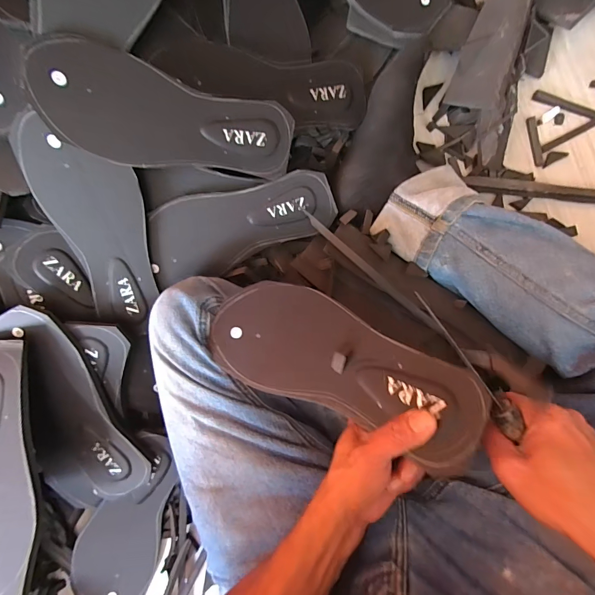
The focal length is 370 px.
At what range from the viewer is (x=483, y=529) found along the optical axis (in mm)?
332

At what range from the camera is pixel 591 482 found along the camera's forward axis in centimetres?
23.4

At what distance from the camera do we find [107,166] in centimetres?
37.6

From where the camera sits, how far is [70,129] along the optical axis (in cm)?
34.9

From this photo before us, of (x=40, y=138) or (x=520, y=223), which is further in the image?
(x=520, y=223)

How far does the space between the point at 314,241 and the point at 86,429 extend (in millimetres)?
352

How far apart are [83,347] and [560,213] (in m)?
0.597

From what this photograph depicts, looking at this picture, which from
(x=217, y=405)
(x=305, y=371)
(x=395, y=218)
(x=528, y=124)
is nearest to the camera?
(x=305, y=371)

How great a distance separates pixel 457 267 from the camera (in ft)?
1.310

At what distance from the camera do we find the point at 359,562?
13.03 inches

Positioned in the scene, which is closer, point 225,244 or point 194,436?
point 194,436

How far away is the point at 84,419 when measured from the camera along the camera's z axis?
1.424 ft

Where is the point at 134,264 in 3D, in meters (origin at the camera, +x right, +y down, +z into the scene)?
(-0.188, -0.038, 0.422)

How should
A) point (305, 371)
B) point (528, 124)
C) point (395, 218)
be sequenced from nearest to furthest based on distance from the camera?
point (305, 371) < point (395, 218) < point (528, 124)

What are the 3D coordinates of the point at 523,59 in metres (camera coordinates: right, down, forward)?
(0.278, -0.293, 0.450)

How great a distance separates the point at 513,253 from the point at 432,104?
0.808ft

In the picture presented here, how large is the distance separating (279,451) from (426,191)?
32.0cm

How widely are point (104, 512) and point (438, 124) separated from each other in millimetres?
657

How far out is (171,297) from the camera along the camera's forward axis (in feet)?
1.241

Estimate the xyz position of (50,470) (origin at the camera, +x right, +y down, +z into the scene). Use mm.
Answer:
(-308, 215, 455)

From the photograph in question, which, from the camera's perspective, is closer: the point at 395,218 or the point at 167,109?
the point at 167,109

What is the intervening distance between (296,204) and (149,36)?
0.727 feet

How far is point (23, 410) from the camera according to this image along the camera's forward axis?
375mm
